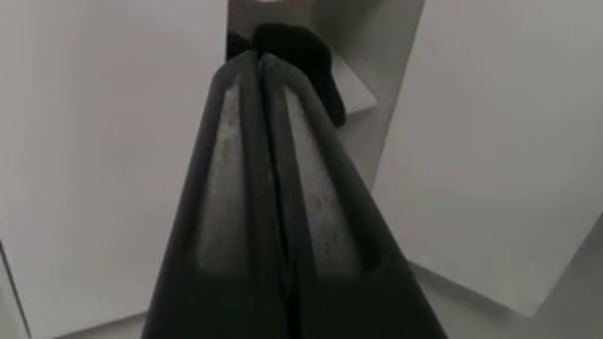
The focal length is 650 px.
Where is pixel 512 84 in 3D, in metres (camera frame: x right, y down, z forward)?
(0.211, -0.088, 0.694)

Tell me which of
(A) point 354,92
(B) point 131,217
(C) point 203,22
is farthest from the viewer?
(A) point 354,92

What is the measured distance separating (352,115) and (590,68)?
30.0cm

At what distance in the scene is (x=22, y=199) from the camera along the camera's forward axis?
589 millimetres

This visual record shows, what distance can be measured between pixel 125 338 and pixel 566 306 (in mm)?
689

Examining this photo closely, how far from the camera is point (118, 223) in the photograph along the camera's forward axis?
68.2cm

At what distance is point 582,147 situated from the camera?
706 mm

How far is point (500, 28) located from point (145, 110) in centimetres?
35.5

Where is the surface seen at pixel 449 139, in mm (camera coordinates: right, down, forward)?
(163, -36, 771)

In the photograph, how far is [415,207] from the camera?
2.826ft

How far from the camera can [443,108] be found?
748 mm

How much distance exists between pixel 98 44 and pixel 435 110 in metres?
0.397

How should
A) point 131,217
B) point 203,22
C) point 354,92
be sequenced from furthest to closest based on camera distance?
point 354,92
point 131,217
point 203,22

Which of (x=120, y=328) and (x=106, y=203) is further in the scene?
(x=120, y=328)

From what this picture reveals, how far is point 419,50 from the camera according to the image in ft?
2.327

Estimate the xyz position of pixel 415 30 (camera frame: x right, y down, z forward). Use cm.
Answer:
(12.2, -15.3, 72.8)

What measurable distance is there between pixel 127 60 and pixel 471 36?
349mm

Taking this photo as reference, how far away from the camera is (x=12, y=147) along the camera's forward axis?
0.540 m

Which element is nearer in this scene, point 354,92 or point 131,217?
point 131,217

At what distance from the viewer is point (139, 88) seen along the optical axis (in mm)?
566

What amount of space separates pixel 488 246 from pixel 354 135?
0.703 feet

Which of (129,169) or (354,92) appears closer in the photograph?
(129,169)

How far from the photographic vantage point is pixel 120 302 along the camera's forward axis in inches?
31.17
